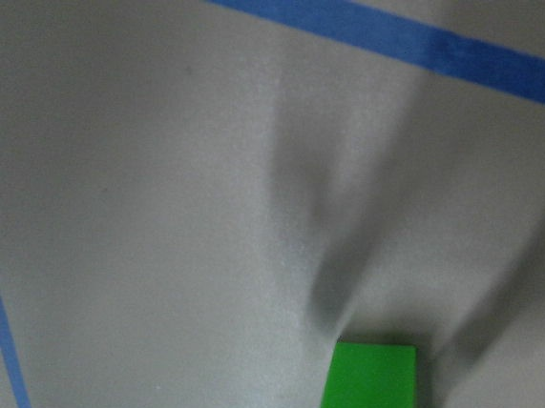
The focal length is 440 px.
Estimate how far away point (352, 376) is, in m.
0.168
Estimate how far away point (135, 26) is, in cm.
13.3
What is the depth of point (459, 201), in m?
0.140
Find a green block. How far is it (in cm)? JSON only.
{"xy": [367, 405], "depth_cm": 15.6}
